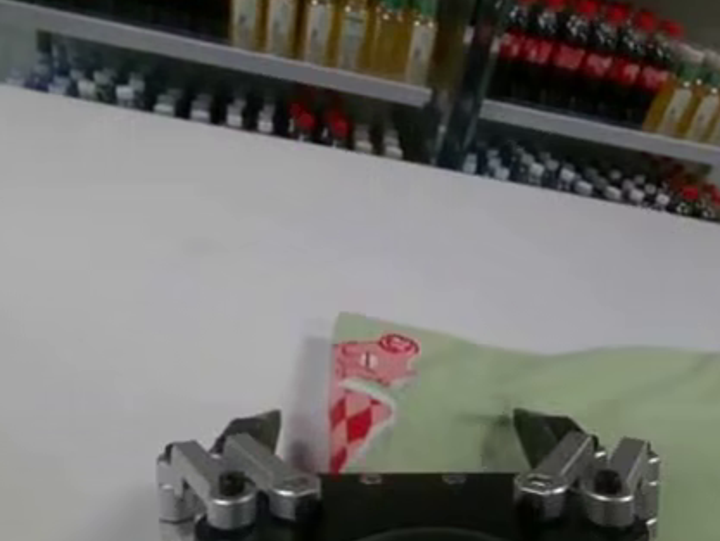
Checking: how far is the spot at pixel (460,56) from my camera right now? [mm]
1060 mm
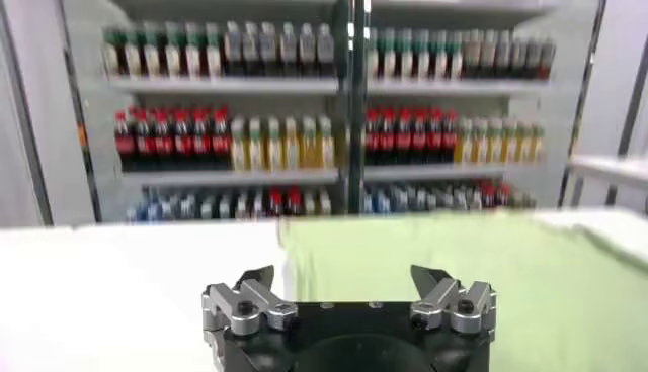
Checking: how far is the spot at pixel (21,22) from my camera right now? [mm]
1290 mm
